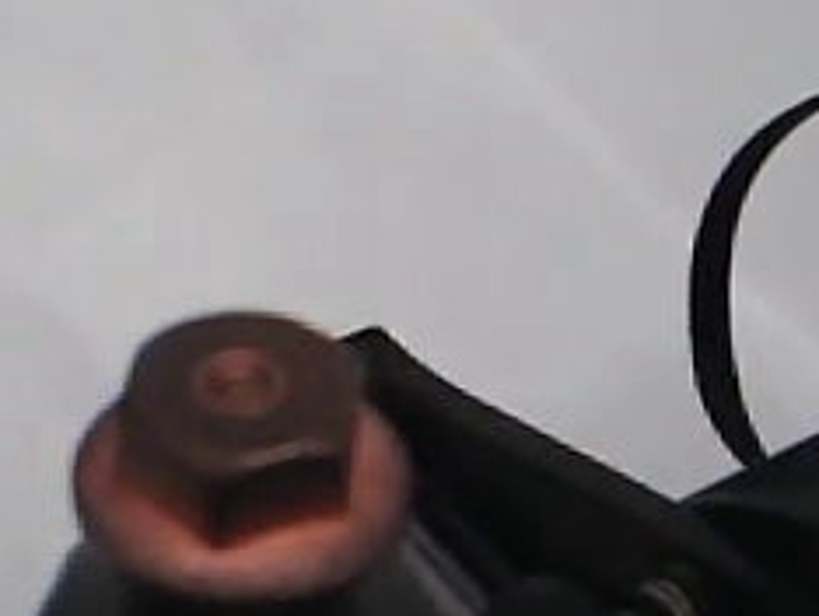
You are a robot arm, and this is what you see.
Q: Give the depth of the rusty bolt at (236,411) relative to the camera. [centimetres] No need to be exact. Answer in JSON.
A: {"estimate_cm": 9}
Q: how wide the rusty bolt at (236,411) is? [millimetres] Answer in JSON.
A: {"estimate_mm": 13}
